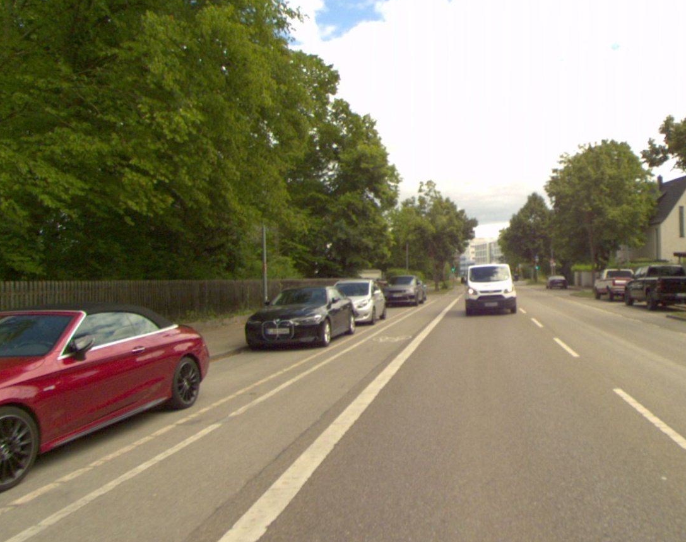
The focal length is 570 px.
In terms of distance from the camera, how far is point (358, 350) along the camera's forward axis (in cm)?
1392

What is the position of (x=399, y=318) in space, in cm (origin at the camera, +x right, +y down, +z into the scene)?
(246, 193, 2312)

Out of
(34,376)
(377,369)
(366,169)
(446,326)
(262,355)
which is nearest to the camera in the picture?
(34,376)

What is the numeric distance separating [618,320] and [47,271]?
1616 centimetres

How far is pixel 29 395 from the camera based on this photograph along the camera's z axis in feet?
18.3

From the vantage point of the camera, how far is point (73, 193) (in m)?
12.6

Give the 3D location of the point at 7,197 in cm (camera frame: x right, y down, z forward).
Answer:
(-672, -152, 1402)

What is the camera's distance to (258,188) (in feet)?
60.2

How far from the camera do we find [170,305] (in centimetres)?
1675

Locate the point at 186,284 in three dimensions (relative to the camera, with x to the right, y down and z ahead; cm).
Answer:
(-411, 40, 1754)

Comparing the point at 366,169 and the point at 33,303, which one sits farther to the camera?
the point at 366,169

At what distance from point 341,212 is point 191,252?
1724 centimetres

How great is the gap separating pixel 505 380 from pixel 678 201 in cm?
5161

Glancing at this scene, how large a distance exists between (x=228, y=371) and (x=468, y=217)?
5885 centimetres

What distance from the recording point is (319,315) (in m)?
14.0

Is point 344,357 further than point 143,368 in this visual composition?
Yes

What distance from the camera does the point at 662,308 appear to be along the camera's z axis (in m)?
23.1

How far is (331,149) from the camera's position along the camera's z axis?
38850 millimetres

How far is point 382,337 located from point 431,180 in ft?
137

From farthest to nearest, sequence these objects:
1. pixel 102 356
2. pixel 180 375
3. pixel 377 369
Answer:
pixel 377 369
pixel 180 375
pixel 102 356

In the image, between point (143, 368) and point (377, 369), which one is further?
point (377, 369)

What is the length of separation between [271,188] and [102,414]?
513 inches

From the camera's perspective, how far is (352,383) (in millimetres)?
9487
